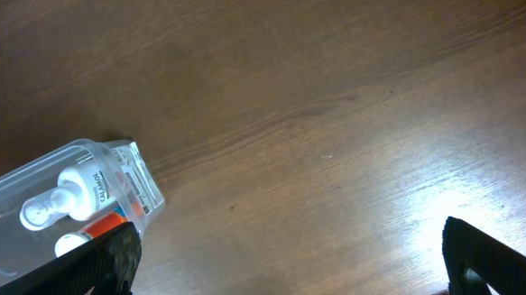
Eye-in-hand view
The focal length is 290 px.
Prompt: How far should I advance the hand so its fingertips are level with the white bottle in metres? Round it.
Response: 0.18 m

